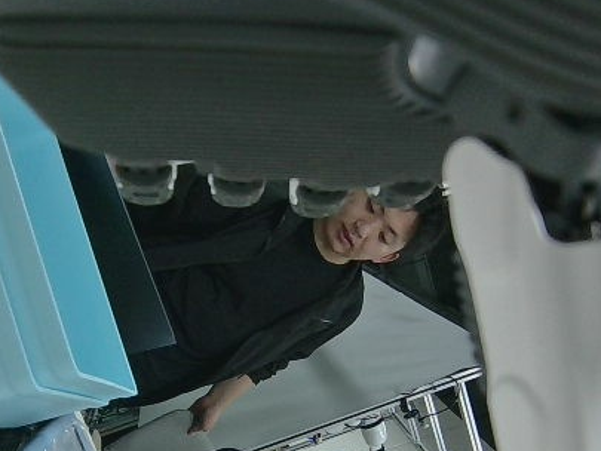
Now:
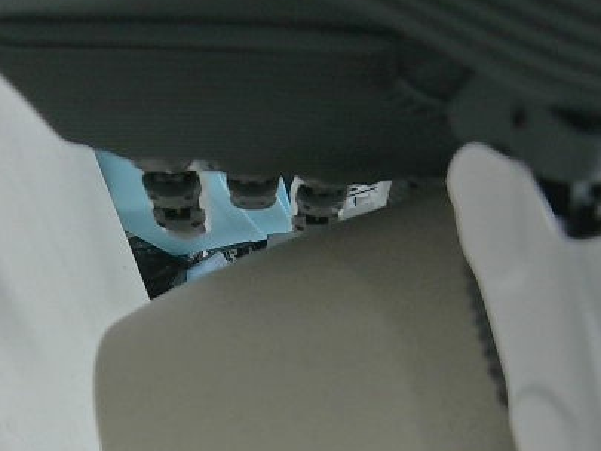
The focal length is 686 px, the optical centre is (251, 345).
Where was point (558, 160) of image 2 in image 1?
on the gripper
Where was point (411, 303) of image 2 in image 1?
out of view
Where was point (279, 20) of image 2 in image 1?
on the gripper
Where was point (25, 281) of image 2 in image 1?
out of view
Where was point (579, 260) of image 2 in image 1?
moved
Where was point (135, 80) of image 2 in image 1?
on the gripper
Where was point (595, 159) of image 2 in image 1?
on the gripper
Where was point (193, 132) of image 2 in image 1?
on the gripper
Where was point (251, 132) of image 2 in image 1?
on the gripper
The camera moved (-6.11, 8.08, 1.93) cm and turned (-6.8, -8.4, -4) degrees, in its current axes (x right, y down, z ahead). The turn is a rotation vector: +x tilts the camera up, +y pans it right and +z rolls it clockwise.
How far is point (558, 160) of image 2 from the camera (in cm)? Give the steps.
Same point in image 1: it moves with the camera, so can't triangulate
Estimated depth ≈ 7.0 cm
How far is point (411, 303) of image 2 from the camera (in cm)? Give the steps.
Same point in image 1: out of view, so can't triangulate
Estimated depth ≈ 10.8 cm
